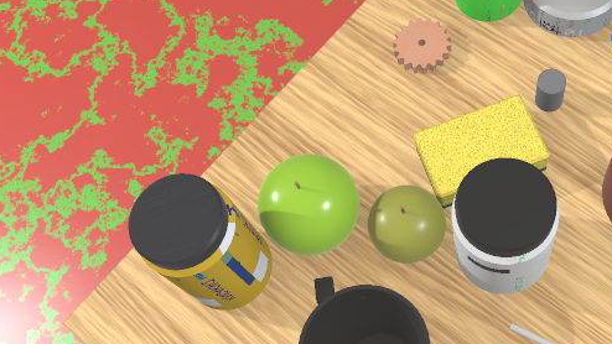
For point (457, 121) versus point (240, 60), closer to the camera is point (457, 121).
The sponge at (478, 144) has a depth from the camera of 61.2 cm.
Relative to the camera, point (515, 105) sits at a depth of 61.8 cm.
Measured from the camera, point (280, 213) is 58.3 cm away.
